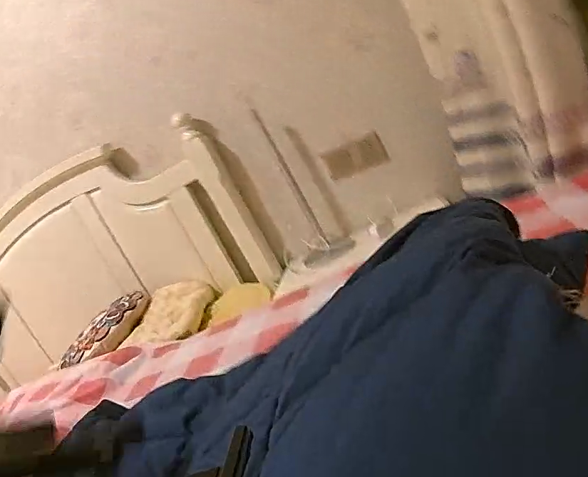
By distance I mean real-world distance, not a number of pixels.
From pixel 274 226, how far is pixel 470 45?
76.9cm

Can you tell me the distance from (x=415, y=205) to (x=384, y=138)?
0.212m

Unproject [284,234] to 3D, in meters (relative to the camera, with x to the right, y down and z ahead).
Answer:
(-0.028, -0.012, 1.328)

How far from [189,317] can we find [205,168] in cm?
42.3

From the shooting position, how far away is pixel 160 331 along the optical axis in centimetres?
109.4

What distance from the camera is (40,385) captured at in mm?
652

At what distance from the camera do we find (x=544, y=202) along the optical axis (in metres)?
0.484

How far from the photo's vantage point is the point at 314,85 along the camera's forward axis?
118.8 cm

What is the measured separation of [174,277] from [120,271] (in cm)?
19.9

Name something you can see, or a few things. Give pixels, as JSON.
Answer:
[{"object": "dark blue quilted jacket", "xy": [474, 432]}]

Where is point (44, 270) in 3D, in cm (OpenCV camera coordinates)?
(-91.3, 7.8, 143.0)

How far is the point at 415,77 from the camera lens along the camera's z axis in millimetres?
1140

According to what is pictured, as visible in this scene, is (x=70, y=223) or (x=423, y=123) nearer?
(x=423, y=123)

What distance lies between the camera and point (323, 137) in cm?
122.9

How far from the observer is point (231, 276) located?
4.407 feet

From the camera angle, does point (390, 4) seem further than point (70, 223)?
No

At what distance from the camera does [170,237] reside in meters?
1.332

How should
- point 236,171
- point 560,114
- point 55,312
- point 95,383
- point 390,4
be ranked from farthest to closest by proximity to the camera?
point 55,312, point 236,171, point 390,4, point 95,383, point 560,114
